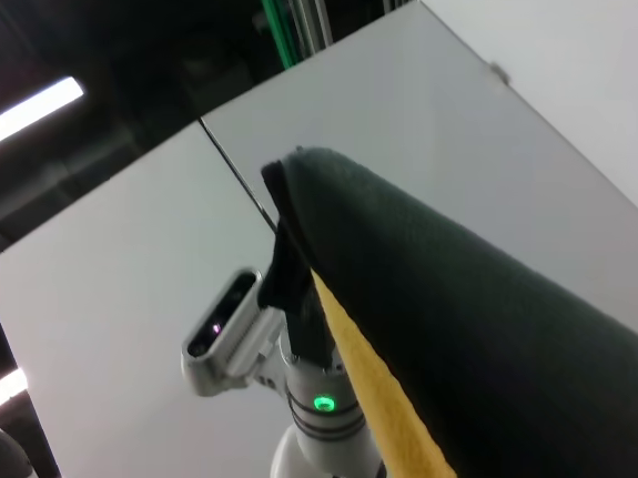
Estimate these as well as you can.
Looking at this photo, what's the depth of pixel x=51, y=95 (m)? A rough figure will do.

2.3

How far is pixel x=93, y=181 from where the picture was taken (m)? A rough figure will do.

2.6

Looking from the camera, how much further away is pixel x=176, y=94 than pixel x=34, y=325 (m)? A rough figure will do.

1.6

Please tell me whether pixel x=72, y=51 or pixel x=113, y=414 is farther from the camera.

pixel x=72, y=51

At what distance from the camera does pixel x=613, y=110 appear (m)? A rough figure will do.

0.7

